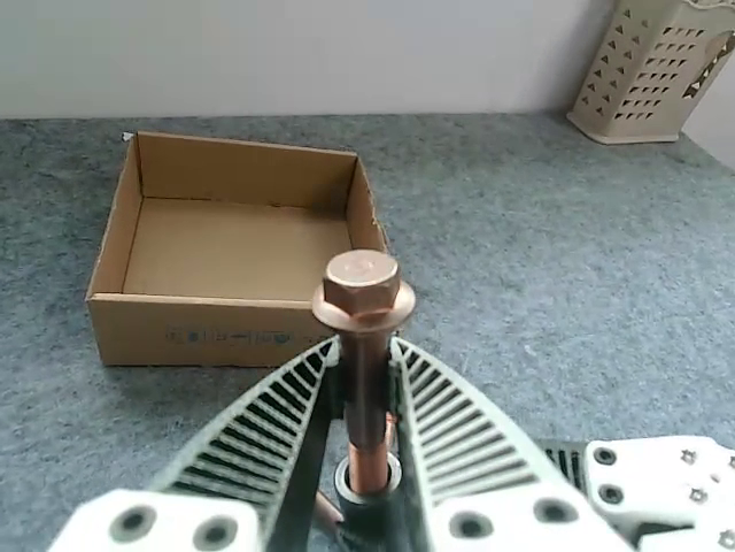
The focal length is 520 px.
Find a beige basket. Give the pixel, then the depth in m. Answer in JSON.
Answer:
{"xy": [660, 69], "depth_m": 0.553}

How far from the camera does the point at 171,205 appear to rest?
1.225ft

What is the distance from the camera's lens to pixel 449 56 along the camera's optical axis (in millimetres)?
525

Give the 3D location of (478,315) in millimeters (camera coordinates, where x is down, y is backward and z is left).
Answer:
(28, -364, -78)

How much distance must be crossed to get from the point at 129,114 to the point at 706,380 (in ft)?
1.627

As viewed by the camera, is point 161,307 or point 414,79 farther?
point 414,79

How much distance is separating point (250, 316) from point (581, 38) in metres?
0.512

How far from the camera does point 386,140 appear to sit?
506mm

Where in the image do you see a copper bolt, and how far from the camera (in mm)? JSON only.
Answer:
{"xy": [365, 334], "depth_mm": 104}

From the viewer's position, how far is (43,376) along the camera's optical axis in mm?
265

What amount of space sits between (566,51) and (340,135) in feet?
0.932

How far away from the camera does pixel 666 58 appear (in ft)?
1.782

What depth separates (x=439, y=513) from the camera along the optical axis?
0.073m

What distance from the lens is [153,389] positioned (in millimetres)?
272

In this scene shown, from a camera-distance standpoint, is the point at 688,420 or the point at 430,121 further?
the point at 430,121

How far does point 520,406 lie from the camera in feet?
1.037

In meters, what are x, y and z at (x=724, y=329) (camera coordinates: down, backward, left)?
(0.043, -0.415, -0.284)

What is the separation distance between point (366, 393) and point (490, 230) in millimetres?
346

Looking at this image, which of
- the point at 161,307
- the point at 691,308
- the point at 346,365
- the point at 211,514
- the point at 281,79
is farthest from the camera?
the point at 281,79
